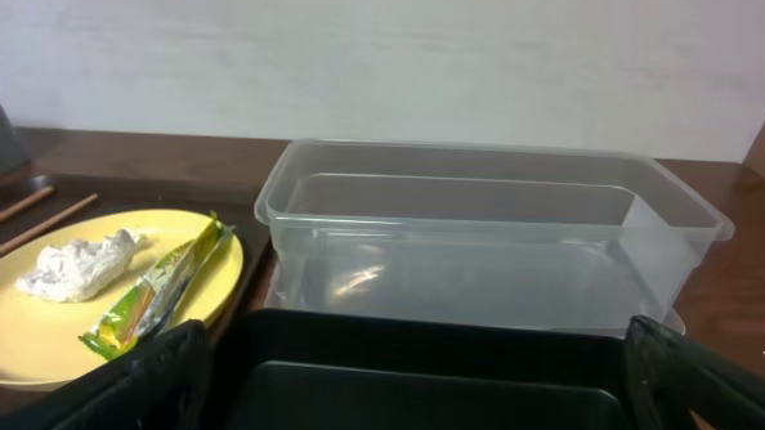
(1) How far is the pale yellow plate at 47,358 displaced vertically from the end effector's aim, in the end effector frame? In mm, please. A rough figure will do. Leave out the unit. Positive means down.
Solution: 130
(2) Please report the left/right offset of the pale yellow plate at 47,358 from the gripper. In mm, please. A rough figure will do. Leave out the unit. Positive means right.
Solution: -233
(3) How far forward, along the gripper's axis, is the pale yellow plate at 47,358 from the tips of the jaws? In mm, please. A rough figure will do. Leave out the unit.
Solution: 127
